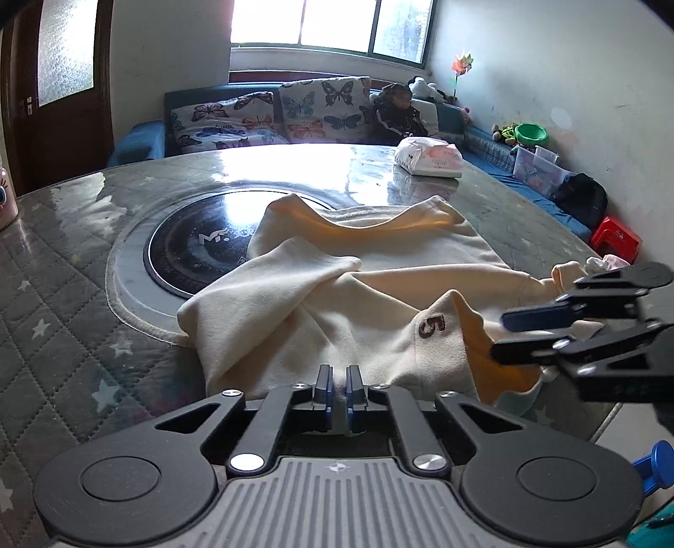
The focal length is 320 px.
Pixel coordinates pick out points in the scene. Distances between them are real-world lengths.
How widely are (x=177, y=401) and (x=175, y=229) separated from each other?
0.760 ft

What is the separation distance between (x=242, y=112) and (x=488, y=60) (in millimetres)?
2157

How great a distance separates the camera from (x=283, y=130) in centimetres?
169.1

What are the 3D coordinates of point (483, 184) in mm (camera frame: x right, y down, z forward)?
(318, -250, 608)

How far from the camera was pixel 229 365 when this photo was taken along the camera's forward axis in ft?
0.56

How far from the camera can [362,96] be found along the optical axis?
1.76 metres

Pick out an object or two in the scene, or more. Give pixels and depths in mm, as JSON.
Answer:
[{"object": "round cooktop", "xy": [202, 249], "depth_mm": 307}]

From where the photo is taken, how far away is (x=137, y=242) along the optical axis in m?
0.30

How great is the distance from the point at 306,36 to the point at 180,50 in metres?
1.32

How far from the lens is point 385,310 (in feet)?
0.74

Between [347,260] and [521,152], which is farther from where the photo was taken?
[521,152]

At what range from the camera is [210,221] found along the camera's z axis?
0.35m

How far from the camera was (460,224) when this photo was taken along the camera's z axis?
0.39 meters

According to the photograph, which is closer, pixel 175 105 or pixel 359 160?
pixel 359 160

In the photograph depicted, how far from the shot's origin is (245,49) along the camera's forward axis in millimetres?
1838

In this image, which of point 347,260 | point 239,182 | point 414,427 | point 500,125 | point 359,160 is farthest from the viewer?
point 500,125

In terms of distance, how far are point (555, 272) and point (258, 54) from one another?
2669 mm

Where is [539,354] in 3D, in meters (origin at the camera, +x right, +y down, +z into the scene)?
(0.118, 0.034, 0.155)
